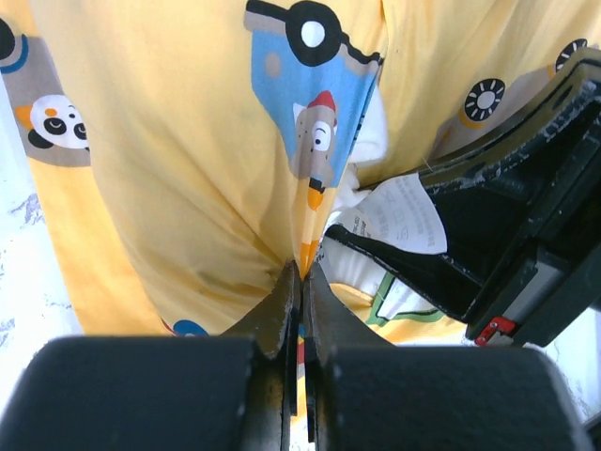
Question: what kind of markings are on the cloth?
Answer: it has colorful cartoon-style prints on it.

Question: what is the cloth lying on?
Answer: a white surface with grey marks

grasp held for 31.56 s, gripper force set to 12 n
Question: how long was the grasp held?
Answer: 31.56 s

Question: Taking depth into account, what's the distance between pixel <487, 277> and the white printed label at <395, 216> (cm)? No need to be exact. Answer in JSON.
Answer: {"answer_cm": 4}

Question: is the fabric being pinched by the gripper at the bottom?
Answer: yes, it is

